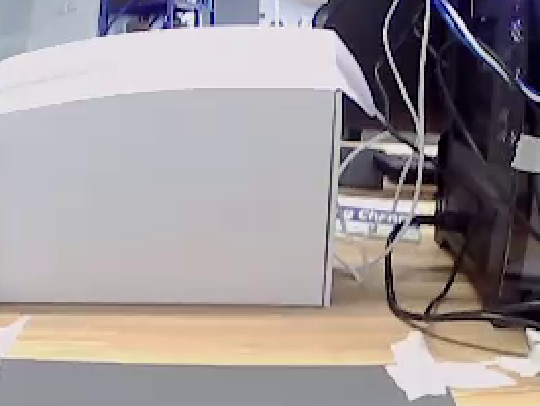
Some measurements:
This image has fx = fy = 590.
depth reading for point column 314, row 43 (m): 0.466
nearest pick (point column 159, row 243, point column 514, row 43): point column 514, row 43
point column 292, row 264 depth estimate (m): 0.486
camera range to point column 538, row 272 (m): 0.452
distance from point column 514, row 43 to point column 488, row 315 (m): 0.240
point column 488, row 315 distance to camera (m): 0.464
